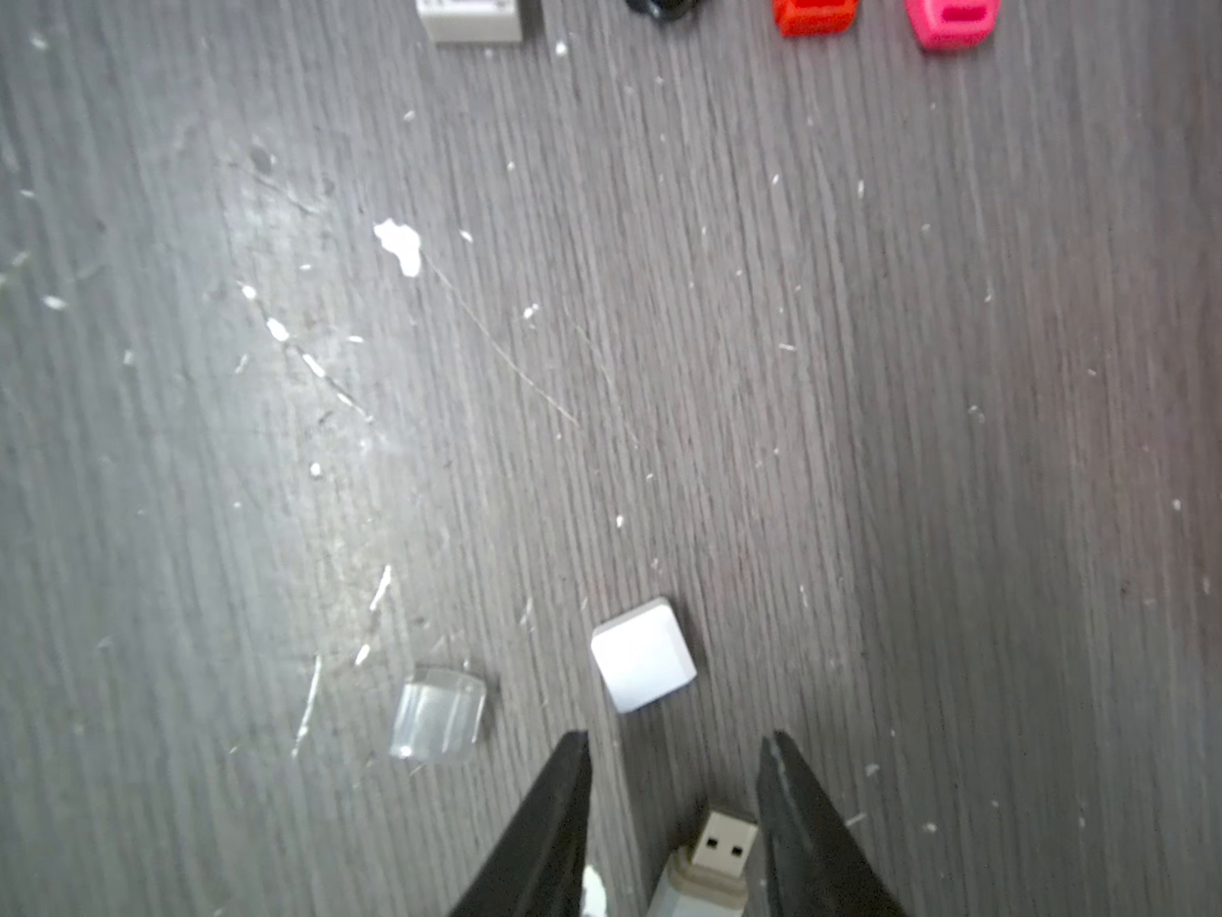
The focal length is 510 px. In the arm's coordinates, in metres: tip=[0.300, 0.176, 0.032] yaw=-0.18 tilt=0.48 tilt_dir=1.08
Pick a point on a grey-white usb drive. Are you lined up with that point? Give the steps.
Grey-white usb drive: pixel (713, 863)
Where the gripper would land: (675, 708)
Gap right in the image: about 0.009 m
Gap up in the image: about -0.033 m
Image right, in the arm's axes = (cos(yaw), sin(yaw)) = (cos(-0.18), sin(-0.18)) = (0.984, -0.179)
Image up, in the arm's axes = (-sin(yaw), cos(yaw)) = (0.179, 0.984)
Move = gap right * image right + gap up * image up = 0.009 * (0.984, -0.179) + (-0.033) * (0.179, 0.984) = (0.003, -0.034) m
Target = tip + move = (0.300, 0.176) + (0.003, -0.034) = (0.303, 0.142) m
Length of the move = sqrt(0.003^2 + (-0.034)^2) = 0.034 m
Lined up (within 0.02 m)? 0.034 >= 0.02, so no
